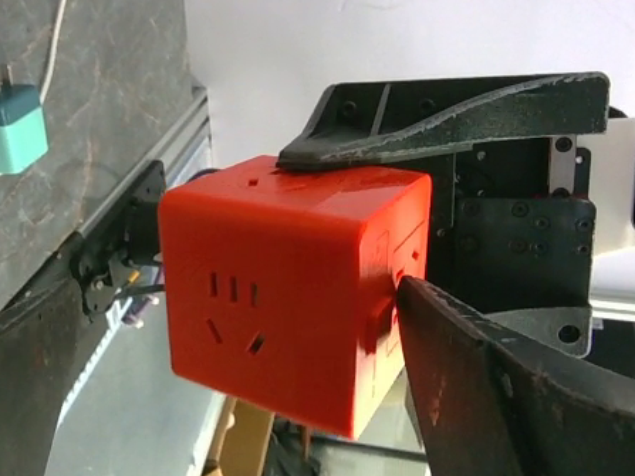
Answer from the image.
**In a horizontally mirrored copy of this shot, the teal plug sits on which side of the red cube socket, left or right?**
Right.

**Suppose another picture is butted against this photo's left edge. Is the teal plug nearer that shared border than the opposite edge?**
Yes.

